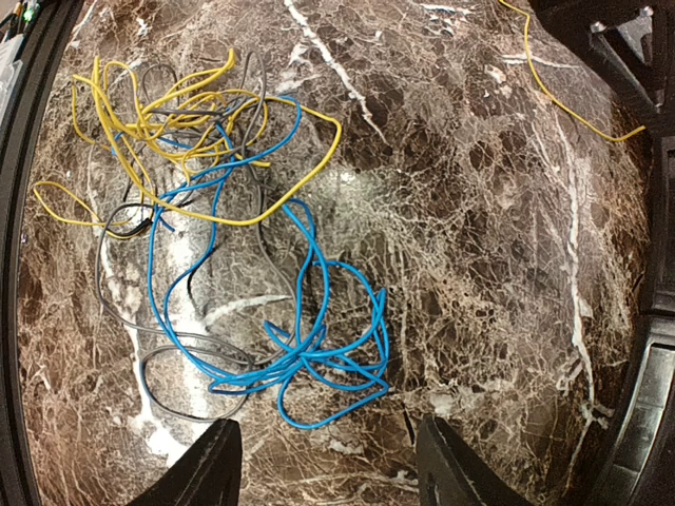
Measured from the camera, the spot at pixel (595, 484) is 112 millimeters away.
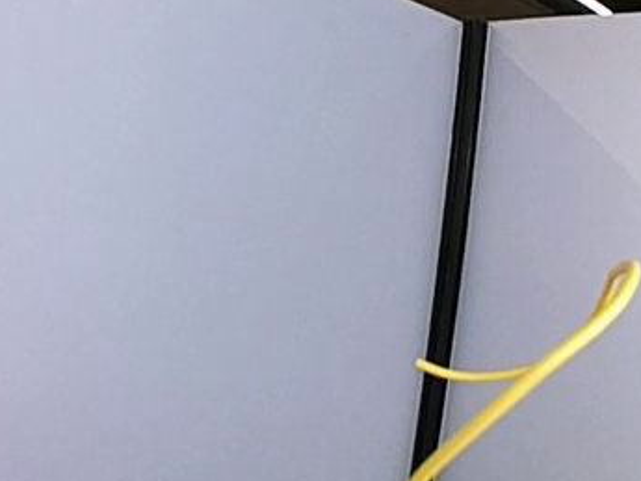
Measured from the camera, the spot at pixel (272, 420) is 839 millimeters away.
